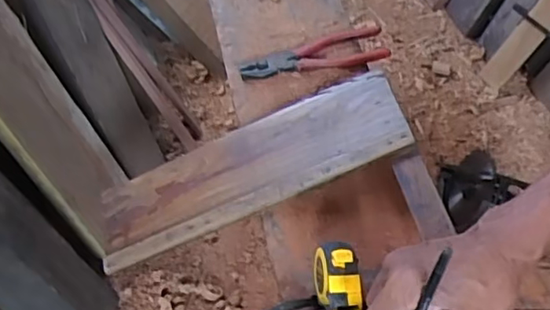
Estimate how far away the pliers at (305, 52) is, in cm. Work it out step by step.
Opposite edges: (238, 68), (379, 32)
Actual size across the line of sight ~ 19.1 cm
Size in the image = sqrt((379 - 238)**2 + (68 - 32)**2) = 146 px
Focal length ~ 590 px
Distance = focal length * actual size / size in the image = 590 * 19.1 / 146 = 77.2 cm
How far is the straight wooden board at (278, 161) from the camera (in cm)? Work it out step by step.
Opposite edges: (108, 232), (399, 105)
Actual size across the line of sight ~ 37.9 cm
Size in the image = sqrt((399 - 108)**2 + (232 - 105)**2) = 318 px
Distance = focal length * actual size / size in the image = 590 * 37.9 / 318 = 70.3 cm
